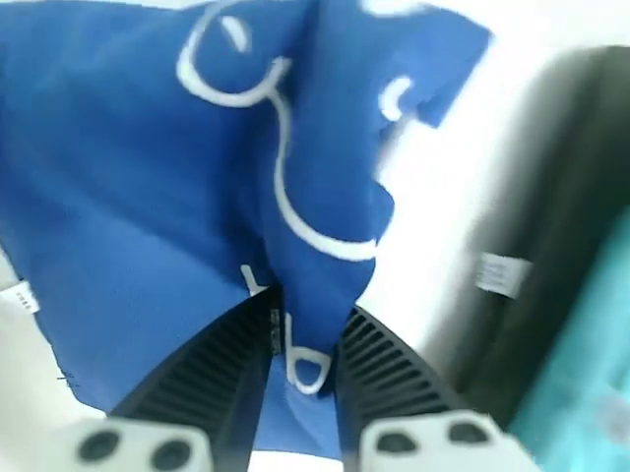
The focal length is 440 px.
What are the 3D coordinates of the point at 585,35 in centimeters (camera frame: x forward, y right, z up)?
(13.8, 8.1, 6.2)

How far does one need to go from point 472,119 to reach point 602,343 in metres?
0.08

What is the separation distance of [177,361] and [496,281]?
0.11m

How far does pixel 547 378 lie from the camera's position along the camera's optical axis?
0.14m

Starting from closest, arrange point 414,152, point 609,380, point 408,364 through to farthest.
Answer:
1. point 408,364
2. point 609,380
3. point 414,152

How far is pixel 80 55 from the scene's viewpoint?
0.14 m

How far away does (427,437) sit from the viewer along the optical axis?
0.243ft

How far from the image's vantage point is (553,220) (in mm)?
136

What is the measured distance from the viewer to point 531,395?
14.7cm

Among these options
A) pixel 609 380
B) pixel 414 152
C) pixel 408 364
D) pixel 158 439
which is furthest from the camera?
pixel 414 152

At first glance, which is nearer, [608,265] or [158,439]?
[158,439]

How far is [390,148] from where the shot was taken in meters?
0.15

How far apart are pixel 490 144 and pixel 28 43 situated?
0.15 m

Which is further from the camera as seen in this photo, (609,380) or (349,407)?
(609,380)

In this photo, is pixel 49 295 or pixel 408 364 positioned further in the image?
pixel 49 295

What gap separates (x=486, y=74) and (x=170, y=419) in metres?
0.13

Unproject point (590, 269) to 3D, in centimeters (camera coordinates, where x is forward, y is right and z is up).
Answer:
(13.3, 7.9, -1.0)

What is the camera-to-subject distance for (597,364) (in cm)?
12.5

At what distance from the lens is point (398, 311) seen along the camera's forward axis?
0.593ft

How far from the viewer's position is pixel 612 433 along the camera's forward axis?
126mm

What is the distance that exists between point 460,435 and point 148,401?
0.06m

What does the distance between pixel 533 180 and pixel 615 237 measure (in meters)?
0.04

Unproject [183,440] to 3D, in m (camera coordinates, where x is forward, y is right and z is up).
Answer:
(0.073, -0.023, -0.033)
